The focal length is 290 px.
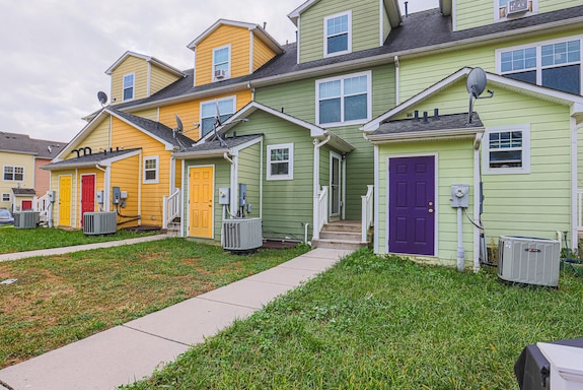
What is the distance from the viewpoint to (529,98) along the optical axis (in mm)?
7307

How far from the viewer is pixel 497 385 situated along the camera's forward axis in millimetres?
2350

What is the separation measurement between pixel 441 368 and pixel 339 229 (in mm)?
6177

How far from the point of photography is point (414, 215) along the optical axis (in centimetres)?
664

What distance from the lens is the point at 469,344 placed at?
2903 millimetres

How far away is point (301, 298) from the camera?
166 inches

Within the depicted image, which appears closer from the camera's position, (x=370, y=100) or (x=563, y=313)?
(x=563, y=313)

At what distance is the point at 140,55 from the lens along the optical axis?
15453 millimetres

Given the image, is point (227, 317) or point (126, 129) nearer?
point (227, 317)

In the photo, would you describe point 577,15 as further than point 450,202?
Yes

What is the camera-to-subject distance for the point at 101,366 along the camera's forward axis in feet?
8.01

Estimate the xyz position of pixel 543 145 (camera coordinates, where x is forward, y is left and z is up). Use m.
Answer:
(7.17, -5.88, 1.14)

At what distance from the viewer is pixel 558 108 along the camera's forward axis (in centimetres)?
704

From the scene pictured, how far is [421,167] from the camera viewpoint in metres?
6.65

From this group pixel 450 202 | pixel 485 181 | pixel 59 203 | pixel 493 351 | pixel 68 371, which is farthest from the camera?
pixel 59 203

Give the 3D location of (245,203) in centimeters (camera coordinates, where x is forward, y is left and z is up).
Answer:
(897, 141, -27)

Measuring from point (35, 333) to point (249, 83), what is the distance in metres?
10.5

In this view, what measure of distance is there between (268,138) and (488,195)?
6.36 meters

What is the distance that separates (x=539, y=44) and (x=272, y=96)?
26.8ft

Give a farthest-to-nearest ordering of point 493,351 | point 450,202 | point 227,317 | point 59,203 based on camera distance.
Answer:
point 59,203, point 450,202, point 227,317, point 493,351

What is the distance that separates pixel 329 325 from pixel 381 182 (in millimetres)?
4444

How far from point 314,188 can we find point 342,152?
2232mm

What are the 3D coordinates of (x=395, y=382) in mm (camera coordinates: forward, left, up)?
(2303, -806, -1454)
